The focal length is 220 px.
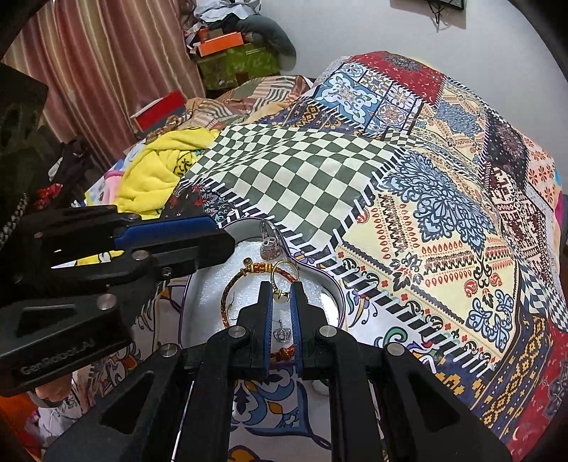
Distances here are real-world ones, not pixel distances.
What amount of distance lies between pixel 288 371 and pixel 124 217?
0.140m

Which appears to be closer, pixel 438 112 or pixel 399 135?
pixel 399 135

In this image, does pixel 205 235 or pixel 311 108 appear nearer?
pixel 205 235

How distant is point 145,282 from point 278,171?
0.151m

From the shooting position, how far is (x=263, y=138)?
0.856 feet

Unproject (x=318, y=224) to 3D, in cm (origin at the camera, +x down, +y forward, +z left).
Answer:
(-0.8, 17.6, -3.4)

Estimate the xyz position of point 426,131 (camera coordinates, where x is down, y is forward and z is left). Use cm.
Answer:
(-20.3, 32.1, -29.3)

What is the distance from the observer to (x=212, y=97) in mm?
1443

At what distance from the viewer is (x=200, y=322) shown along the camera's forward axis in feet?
0.398

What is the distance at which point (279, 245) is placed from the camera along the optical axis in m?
0.142

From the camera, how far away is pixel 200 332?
117 mm

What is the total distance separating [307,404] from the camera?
108 mm

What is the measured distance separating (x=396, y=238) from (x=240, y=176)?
5.71 inches

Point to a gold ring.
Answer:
(282, 281)

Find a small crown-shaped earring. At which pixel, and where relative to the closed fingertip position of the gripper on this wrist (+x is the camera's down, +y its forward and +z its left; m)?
[282, 334], offset (0.021, -0.012, -0.002)

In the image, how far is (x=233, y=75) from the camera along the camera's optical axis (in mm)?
1111

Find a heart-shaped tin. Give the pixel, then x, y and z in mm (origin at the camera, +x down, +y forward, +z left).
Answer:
[330, 284], at (29, 122, -31)

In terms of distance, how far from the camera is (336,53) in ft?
3.290

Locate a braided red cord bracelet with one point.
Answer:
(234,284)

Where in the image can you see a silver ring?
[270,243]

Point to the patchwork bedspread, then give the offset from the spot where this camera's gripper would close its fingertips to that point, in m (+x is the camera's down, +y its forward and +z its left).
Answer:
(444, 220), offset (-0.048, 0.007, -0.132)

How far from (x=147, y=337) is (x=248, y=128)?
11.59 inches

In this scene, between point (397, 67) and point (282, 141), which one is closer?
point (282, 141)
